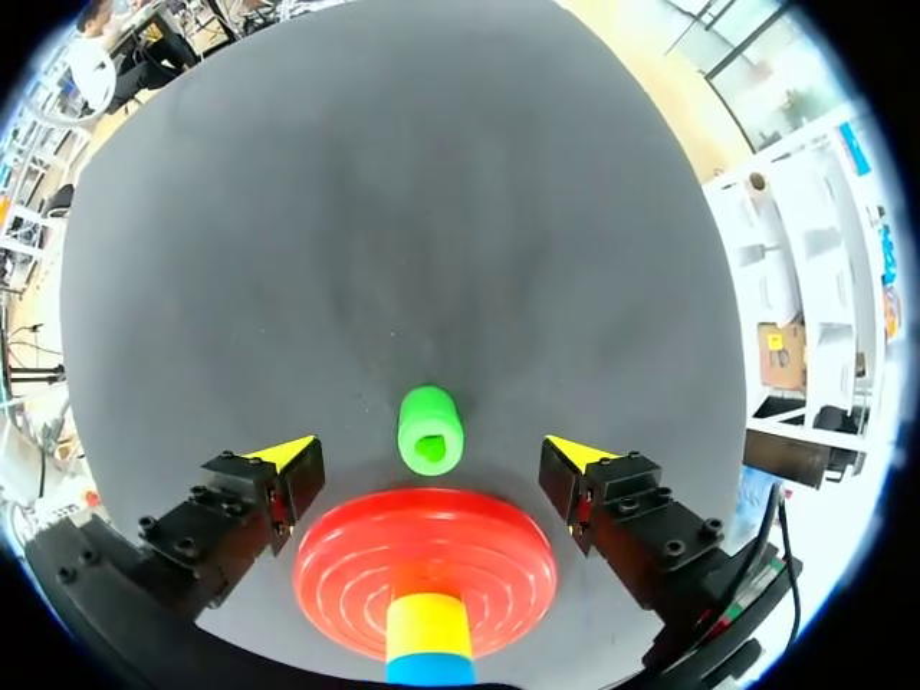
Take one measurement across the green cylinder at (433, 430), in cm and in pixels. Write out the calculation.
True span ≈ 2.3 cm
Endpoints: (398, 430), (462, 430)
Apparent span = 462 - 398 = 64 px
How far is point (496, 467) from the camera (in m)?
0.152
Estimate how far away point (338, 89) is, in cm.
15.1
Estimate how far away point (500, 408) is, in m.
0.153
